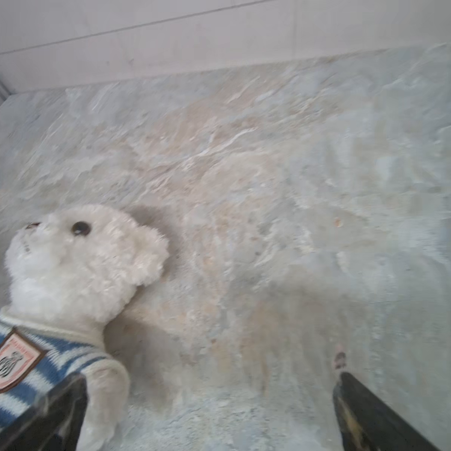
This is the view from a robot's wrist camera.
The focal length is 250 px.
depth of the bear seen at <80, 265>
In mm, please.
220

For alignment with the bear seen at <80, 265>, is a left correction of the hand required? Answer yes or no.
Yes.

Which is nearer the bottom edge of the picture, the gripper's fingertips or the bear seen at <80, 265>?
The gripper's fingertips.

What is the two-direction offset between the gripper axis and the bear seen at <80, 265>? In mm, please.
106 to the left, 28 down

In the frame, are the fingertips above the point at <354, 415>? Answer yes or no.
Yes.

